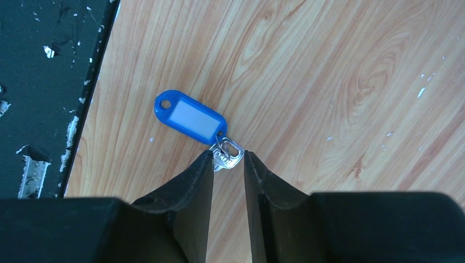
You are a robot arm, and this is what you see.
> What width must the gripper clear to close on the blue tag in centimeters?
2.2 centimeters
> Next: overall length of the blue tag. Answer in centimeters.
5.0 centimeters
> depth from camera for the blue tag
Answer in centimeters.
14.5 centimeters
